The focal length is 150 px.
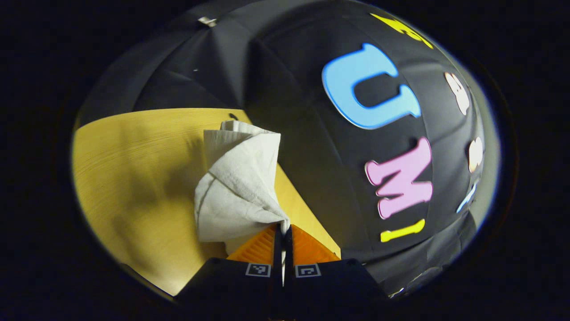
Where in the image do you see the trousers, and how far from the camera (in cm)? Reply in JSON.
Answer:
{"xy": [238, 187], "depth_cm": 11.5}

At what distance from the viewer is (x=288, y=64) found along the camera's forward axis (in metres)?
0.394

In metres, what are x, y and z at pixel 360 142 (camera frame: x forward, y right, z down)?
(0.419, 0.249, -0.076)

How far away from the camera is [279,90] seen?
1.554ft

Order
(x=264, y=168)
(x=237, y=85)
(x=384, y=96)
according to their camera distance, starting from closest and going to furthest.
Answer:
(x=264, y=168) < (x=384, y=96) < (x=237, y=85)

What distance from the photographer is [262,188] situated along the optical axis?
126 mm

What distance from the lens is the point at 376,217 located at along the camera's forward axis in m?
0.527

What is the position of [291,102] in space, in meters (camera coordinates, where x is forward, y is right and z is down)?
(0.474, 0.027, -0.251)

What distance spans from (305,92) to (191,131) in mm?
381

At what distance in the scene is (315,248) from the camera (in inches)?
3.27

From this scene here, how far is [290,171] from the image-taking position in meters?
0.656

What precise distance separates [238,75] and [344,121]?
0.494 meters

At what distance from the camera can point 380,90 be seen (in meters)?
0.299

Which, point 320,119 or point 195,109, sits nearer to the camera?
point 195,109

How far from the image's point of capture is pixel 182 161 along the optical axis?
0.813ft

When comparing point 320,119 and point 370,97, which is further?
point 320,119

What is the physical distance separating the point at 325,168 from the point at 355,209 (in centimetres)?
27.2

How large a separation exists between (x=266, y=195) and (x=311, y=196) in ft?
1.887
